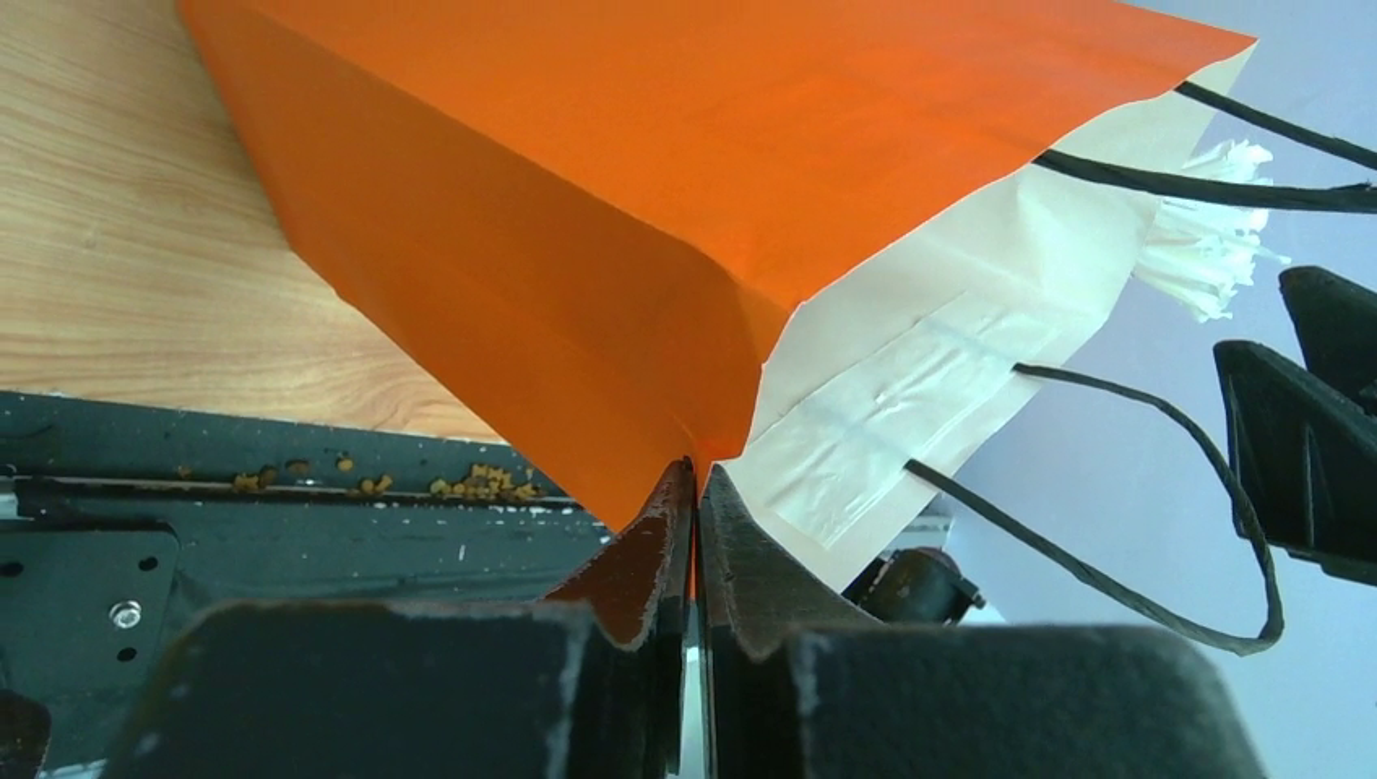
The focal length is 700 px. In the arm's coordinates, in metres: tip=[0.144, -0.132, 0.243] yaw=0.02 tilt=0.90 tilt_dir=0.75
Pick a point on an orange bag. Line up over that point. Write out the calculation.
Orange bag: pixel (617, 213)
Where the gripper would land: (327, 302)
Gap right in the image ≈ -0.023 m, after correcting for the viewing angle (in raw pixels, the point is right of the landing spot)
Gap up in the image ≈ 0.056 m
Image right, in the arm's axes = (cos(yaw), sin(yaw)) = (cos(0.02), sin(0.02)) = (1.000, 0.020)
Image up, in the arm's axes = (-sin(yaw), cos(yaw)) = (-0.020, 1.000)
Move = gap right × image right + gap up × image up = -0.023 × (1.000, 0.020) + 0.056 × (-0.020, 1.000) = (-0.024, 0.056) m
Target = tip + move = (0.144, -0.132) + (-0.024, 0.056) = (0.120, -0.076) m
Length of the move = √((-0.024)² + 0.056²) = 0.061 m
Already lined up (within 0.02 m)? 0.061 ≥ 0.02, so no
